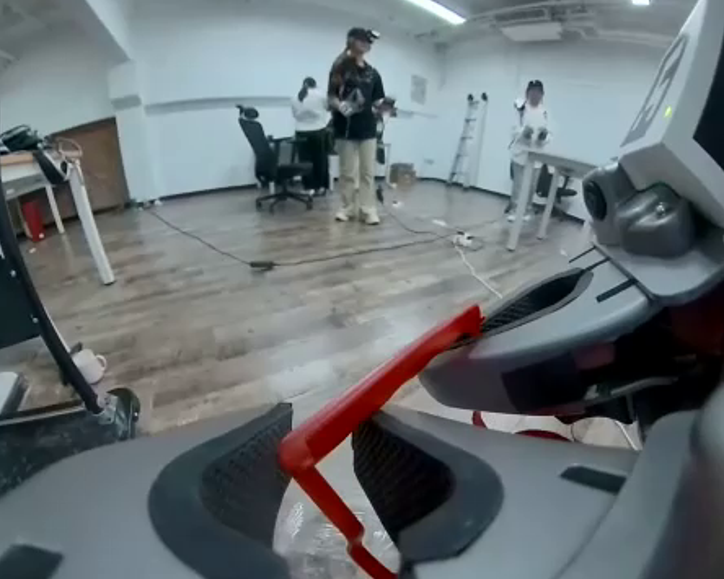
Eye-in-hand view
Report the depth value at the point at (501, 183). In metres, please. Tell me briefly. Around 4.27 m.
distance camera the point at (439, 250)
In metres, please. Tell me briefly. Depth: 1.70 m.
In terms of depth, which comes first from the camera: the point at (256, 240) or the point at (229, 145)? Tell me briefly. The point at (256, 240).
